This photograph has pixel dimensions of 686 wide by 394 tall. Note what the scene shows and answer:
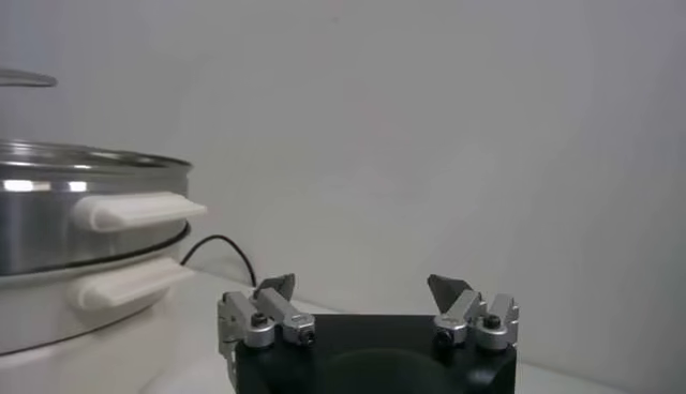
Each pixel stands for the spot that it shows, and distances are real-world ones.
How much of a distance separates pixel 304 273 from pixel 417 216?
0.702ft

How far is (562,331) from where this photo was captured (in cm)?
46.5

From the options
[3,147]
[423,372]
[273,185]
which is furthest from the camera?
[273,185]

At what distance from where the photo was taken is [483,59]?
0.471 m

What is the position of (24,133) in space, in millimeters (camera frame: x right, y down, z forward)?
(-774, -156, 835)

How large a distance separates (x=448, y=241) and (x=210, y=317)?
1.181ft

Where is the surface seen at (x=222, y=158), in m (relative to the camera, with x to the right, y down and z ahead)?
(-0.226, -0.072, 0.637)

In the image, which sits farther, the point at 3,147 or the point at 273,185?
the point at 273,185

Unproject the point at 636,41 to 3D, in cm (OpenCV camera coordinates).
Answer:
(34.2, -18.6, 41.1)

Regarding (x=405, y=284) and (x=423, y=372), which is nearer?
(x=423, y=372)

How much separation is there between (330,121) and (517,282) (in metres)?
0.360

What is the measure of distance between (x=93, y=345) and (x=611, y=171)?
56.9 cm

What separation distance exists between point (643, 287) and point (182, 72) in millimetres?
790

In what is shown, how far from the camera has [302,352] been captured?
13.6cm

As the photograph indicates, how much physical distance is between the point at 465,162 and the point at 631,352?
0.317 m

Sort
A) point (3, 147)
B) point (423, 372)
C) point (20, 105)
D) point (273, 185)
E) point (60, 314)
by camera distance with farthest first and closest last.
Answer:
point (20, 105) > point (273, 185) > point (3, 147) > point (60, 314) > point (423, 372)

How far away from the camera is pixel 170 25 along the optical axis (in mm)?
656

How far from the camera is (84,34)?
2.422 ft

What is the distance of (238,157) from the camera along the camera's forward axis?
624 millimetres

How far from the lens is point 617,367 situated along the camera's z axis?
446 millimetres

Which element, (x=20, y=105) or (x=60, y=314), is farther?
(x=20, y=105)

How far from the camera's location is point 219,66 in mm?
625

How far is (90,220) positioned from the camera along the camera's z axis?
9.38 inches
